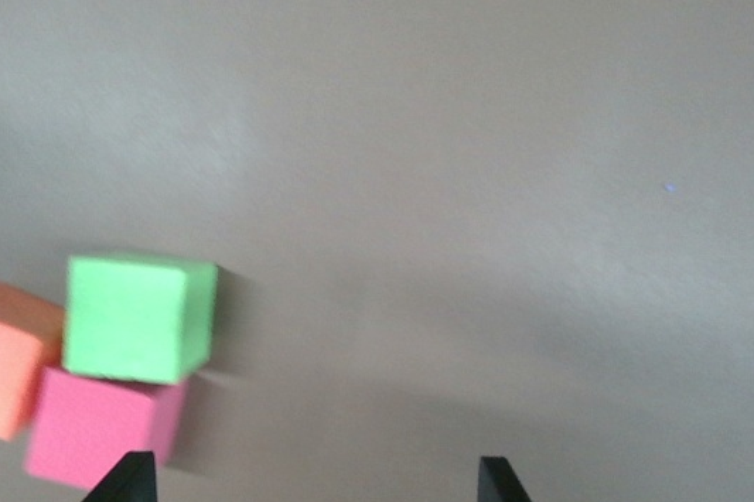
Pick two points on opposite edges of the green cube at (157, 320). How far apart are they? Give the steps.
Actual size ~ 8.2 cm
Edge pixels: (65, 312), (213, 325)
Size in pixels = sqrt((213 - 65)**2 + (325 - 312)**2) = 149 px
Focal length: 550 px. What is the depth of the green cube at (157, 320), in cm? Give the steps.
Distance from the camera = focal length * actual size / size in pixels = 550 * 8.2 / 149 = 30.3 cm
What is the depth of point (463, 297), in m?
0.348
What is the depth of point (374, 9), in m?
0.327
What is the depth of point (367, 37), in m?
0.329
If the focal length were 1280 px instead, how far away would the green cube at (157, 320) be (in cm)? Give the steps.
Distance from the camera = focal length * actual size / size in pixels = 1280 * 8.2 / 149 = 70.4 cm
